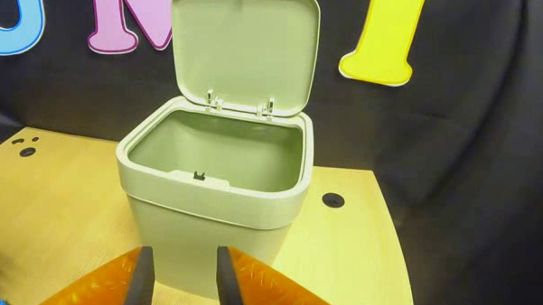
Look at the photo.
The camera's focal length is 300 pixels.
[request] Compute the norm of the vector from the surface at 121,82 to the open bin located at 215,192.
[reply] 45.8 centimetres
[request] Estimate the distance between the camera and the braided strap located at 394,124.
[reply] Not in view
